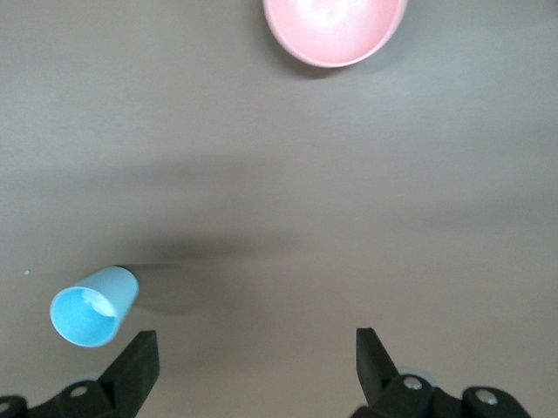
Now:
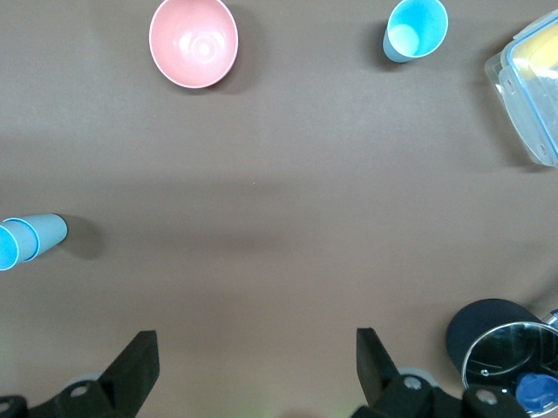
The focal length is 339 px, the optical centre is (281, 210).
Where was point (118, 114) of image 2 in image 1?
[201, 116]
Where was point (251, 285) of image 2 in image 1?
[397, 328]
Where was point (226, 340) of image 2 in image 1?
[361, 399]
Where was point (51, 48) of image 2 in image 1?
[92, 27]
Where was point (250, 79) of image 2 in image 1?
[398, 48]
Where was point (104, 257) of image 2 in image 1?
[191, 315]
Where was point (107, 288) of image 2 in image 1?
[198, 354]
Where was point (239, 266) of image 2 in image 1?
[381, 307]
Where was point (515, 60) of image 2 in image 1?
out of view
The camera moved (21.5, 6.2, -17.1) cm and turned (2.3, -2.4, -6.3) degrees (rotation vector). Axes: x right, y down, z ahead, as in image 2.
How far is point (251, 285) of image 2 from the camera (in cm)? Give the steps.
Match in image 1: (397, 328)
Lens distortion: small
Corrected for the turn = (397, 328) rotated by (-2.3, 2.4, 6.3) degrees = (400, 359)
Disparity in x = 400 - 251 = 149 px
Pixels from centre = 400 - 281 = 119 px
Depth = (focal length · move right - pixels from centre · move ahead) / disparity = (339 · 21.5 - 119 · (-17.1)) / 149 = (7288.5 - (-2034.9)) / 149 = 9323.4 / 149 = 62.6 cm
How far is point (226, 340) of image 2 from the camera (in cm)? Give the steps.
Match in image 1: (361, 399)
Lens distortion: small
Corrected for the turn = (361, 399) rotated by (-2.3, 2.4, 6.3) degrees = (355, 428)
Disparity in x = 355 - 226 = 129 px
Pixels from centre = 355 - 281 = 74 px
Depth = (focal length · move right - pixels from centre · move ahead) / disparity = (339 · 21.5 - 74 · (-17.1)) / 129 = (7288.5 - (-1265.4)) / 129 = 8553.9 / 129 = 66.3 cm
